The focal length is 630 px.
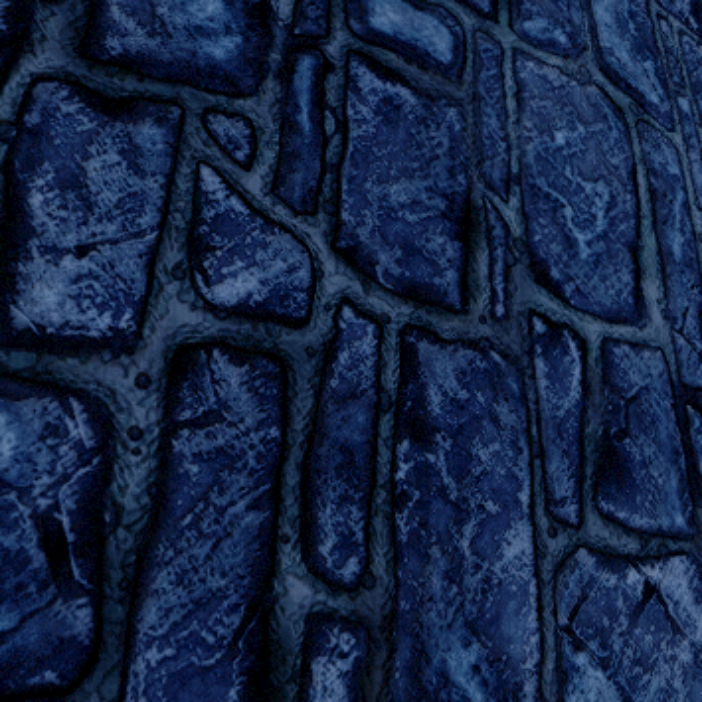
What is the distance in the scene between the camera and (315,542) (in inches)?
47.7

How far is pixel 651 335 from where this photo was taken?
2017 mm

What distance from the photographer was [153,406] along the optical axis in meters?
1.13

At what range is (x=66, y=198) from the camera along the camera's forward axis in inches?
46.0

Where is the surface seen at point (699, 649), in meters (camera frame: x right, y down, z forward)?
(0.91, 0.78, 1.67)

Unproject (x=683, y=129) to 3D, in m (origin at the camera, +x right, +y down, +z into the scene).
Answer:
(1.38, -0.92, 2.61)

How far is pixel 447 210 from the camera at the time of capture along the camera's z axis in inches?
67.0

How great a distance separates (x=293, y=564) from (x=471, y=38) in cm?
171

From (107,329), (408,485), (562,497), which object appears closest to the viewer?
(107,329)

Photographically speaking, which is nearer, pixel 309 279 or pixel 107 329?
pixel 107 329

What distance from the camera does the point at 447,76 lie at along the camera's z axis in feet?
6.20

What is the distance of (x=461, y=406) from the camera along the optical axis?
4.95 ft

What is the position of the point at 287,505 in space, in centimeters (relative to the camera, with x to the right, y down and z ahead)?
(-12, 29, 121)

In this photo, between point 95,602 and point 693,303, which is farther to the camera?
point 693,303

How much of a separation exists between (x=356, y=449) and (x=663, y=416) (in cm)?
110

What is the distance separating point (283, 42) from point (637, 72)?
1705 millimetres

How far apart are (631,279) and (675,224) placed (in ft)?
1.49

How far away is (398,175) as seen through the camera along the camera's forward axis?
165cm

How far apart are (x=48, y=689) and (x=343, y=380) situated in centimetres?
74

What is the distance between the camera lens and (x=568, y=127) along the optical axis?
2.15m

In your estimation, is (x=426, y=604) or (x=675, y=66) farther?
(x=675, y=66)

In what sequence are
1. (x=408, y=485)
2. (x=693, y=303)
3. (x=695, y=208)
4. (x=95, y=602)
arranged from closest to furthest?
(x=95, y=602)
(x=408, y=485)
(x=693, y=303)
(x=695, y=208)

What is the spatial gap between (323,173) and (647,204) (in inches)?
53.7
